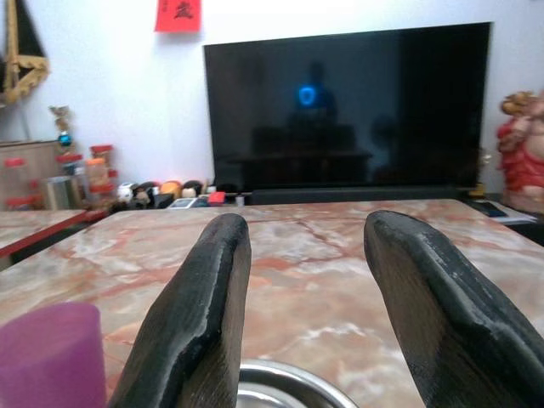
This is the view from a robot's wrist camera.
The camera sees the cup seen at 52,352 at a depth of 21.3 cm.
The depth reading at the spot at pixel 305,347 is 32.0 cm.
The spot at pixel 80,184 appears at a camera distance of 143.7 cm.
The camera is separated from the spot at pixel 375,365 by 29.2 cm.
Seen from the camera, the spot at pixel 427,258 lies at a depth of 6.9 cm.
